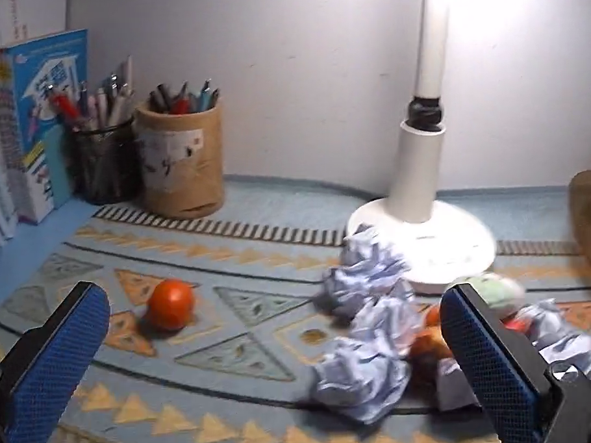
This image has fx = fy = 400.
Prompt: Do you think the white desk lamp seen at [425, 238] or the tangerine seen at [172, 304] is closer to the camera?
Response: tangerine

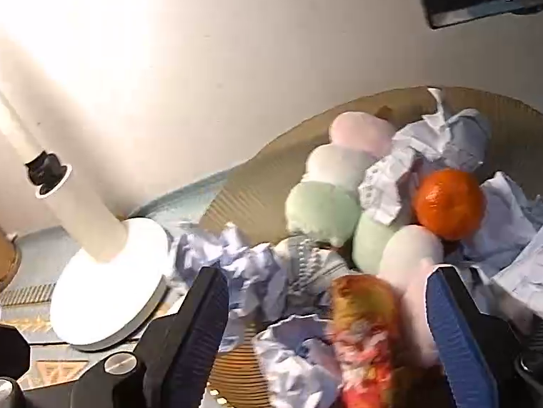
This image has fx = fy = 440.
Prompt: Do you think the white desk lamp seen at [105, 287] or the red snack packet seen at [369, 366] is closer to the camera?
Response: red snack packet

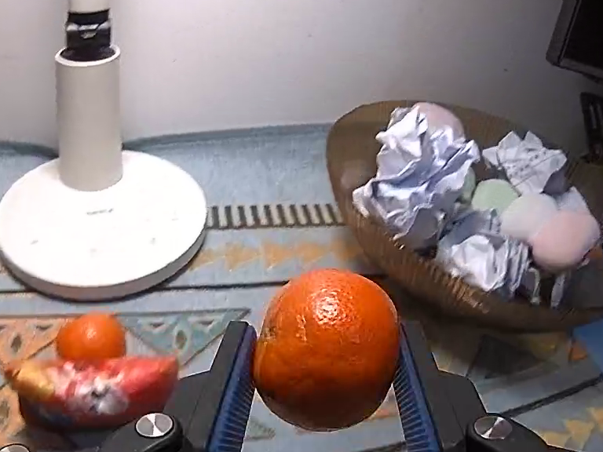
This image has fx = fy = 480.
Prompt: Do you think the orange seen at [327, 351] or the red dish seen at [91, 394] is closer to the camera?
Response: orange

